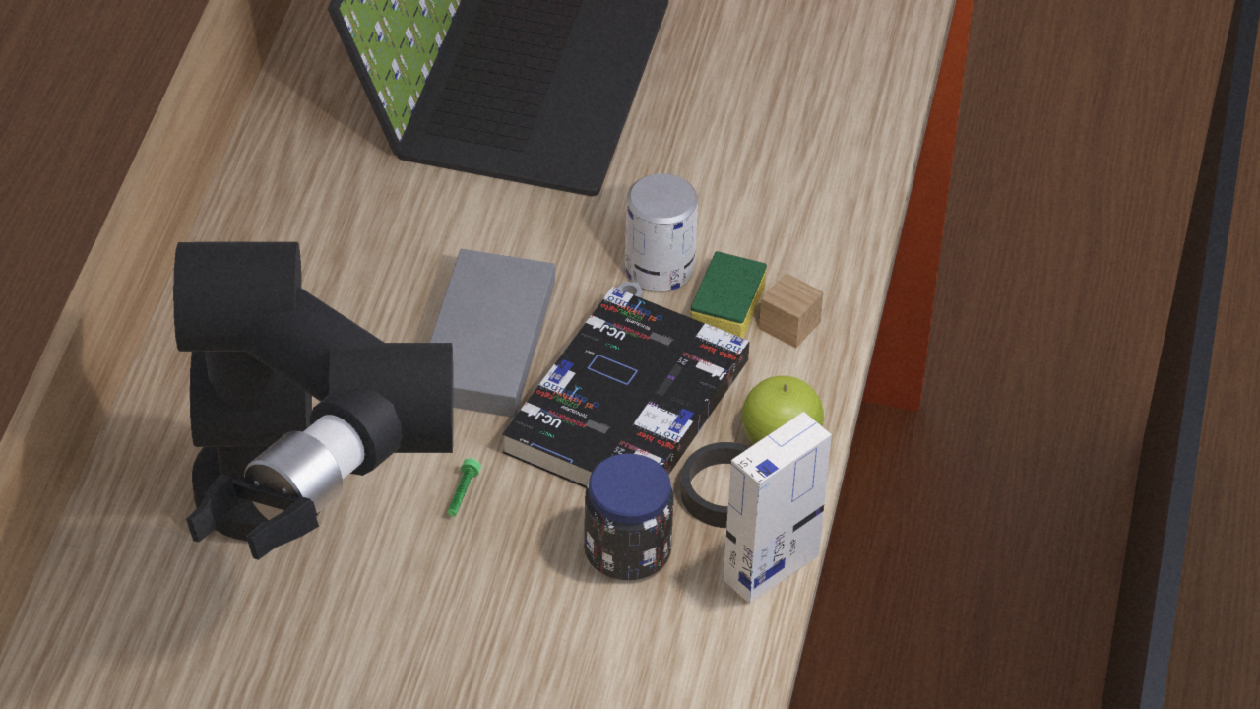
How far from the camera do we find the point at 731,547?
3147mm

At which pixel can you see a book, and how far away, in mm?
(626, 389), 3324 mm

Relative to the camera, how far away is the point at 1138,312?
4.701m

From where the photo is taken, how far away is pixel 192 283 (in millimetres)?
2959

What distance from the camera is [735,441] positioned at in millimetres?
3318

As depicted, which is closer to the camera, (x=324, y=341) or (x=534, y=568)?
(x=324, y=341)

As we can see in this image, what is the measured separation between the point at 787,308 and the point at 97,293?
70.6cm

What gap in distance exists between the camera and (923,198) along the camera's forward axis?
4.265 meters

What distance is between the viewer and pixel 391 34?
356.4 centimetres

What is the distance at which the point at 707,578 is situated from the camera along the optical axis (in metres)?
3.197

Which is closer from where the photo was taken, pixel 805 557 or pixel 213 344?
pixel 213 344

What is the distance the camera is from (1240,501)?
4.464 meters

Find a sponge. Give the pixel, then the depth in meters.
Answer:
[729,292], 3.409 meters

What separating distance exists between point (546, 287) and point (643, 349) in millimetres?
131

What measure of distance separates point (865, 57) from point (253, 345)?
1.013 m

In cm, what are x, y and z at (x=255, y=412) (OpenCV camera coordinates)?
(-35.5, 5.5, 310.4)

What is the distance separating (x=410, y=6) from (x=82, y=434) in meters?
0.661

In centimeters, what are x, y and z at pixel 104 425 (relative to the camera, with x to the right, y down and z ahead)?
(-53.2, 7.2, 331.4)

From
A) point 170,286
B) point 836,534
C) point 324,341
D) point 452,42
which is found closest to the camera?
point 324,341
